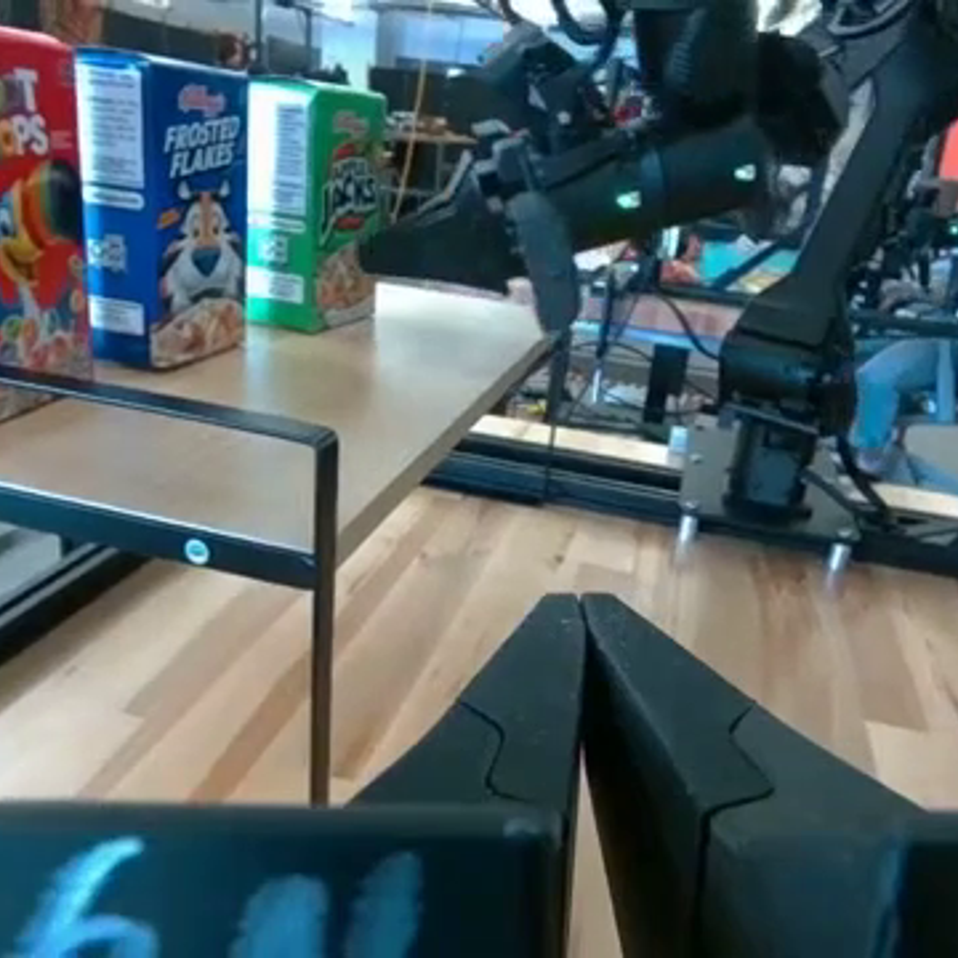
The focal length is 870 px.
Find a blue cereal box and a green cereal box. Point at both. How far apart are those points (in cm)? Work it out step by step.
Blue cereal box: pixel (163, 134), depth: about 32.8 cm
Green cereal box: pixel (318, 121), depth: about 41.7 cm
Offset in the image plane: about 5.8 cm
Depth offset = 41.7 - 32.8 = 8.9 cm
Straight-line distance = sqrt(offset in the image plane^2 + depth offset^2) = sqrt(5.8^2 + 8.9^2) = 10.6 cm
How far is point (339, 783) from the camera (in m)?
0.36
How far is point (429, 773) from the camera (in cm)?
6.2
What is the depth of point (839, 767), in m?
0.06
